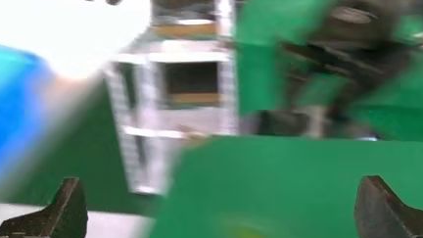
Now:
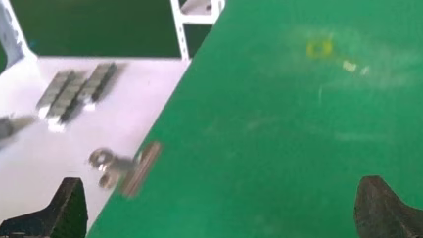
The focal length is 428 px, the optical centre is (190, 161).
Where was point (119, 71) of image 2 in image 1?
hidden
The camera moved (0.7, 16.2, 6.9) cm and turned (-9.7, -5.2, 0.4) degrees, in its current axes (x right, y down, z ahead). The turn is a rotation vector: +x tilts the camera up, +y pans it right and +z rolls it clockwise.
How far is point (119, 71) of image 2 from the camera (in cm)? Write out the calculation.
In image 1: hidden, so can't triangulate
Depth ≈ 83.1 cm
